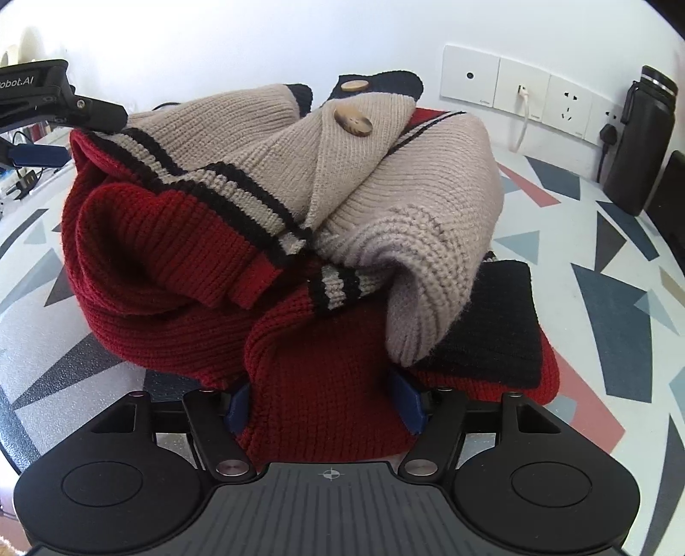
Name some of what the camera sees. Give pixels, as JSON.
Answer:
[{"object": "patterned table", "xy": [607, 299]}, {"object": "black bottle", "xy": [642, 137]}, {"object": "knit cardigan", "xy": [385, 200]}]

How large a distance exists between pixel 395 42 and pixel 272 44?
196mm

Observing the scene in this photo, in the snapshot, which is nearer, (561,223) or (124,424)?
(124,424)

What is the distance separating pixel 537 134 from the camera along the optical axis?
39.1cm

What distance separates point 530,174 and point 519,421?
43.2 centimetres

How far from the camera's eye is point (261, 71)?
437 mm

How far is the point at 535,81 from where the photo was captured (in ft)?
1.070

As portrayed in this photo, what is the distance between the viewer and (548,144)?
0.394 metres

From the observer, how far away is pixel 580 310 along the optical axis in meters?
0.212

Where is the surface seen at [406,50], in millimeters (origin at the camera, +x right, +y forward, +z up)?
(116, 358, 360)

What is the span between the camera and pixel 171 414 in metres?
0.078

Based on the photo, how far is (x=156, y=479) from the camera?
49mm

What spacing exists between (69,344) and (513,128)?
632mm

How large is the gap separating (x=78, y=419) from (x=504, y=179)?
511 mm

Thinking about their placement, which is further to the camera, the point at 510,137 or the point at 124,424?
the point at 510,137

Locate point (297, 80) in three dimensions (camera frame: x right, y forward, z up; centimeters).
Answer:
(-4.8, 43.9, 35.2)

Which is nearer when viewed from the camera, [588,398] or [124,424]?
[124,424]

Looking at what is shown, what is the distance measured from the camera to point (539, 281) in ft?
0.766
